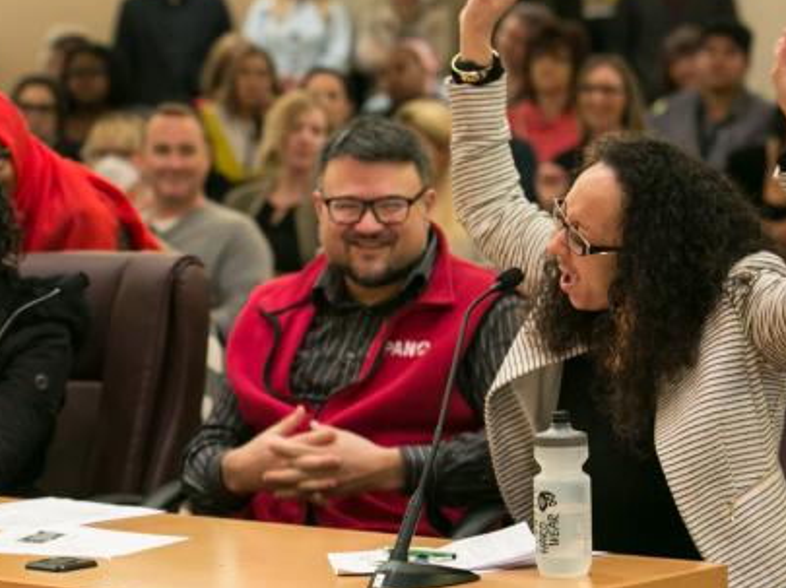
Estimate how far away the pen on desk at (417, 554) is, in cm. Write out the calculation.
Edge pixels: (386, 553), (456, 556)
Actual size: about 8.8 cm
Size in the image = sqrt((456 - 386)^2 + (556 - 553)^2) = 70 px
Focal length: about 3410 px
Depth = focal length * actual size / size in the image = 3410 * 8.8 / 70 = 428.7 cm
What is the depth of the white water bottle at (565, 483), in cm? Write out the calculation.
Edge pixels: (562, 410), (562, 578)
Actual size: about 20.0 cm
Size in the image = 578 - 410 = 168 px
Depth = focal length * actual size / size in the image = 3410 * 20.0 / 168 = 406.0 cm
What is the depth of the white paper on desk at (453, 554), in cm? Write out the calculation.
Edge pixels: (336, 574), (536, 542)
Actual size: about 25.0 cm
Size in the image = sqrt((536 - 336)^2 + (574 - 542)^2) = 203 px
Depth = focal length * actual size / size in the image = 3410 * 25.0 / 203 = 420.0 cm
